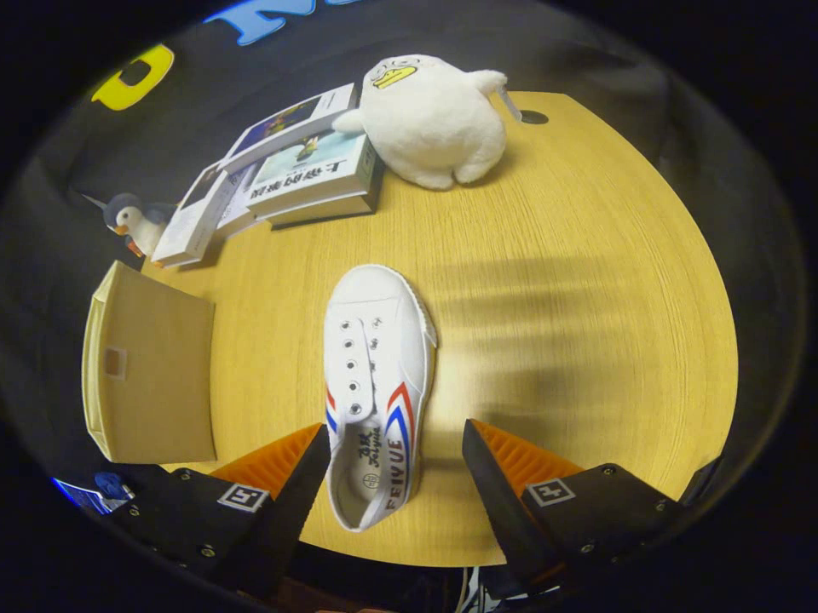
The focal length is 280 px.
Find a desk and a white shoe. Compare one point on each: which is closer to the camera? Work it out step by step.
Desk: pixel (566, 255), depth ≈ 21.8 cm
White shoe: pixel (374, 383), depth ≈ 19.8 cm
Compare the depths: 19.8 < 21.8
Closer to the camera: white shoe
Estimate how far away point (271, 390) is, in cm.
28.2
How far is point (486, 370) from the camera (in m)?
0.210
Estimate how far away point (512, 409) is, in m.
0.192
